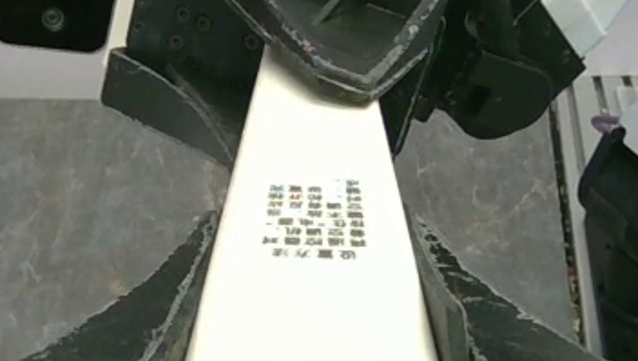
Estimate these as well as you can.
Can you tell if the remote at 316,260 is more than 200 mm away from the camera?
No
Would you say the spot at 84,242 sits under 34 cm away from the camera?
No
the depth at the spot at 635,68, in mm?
812 mm.
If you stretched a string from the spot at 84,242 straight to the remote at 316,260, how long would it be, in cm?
Approximately 64.1 cm.
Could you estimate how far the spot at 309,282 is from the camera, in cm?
Looks like 10.0 cm.
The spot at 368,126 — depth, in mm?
153 mm, roughly.
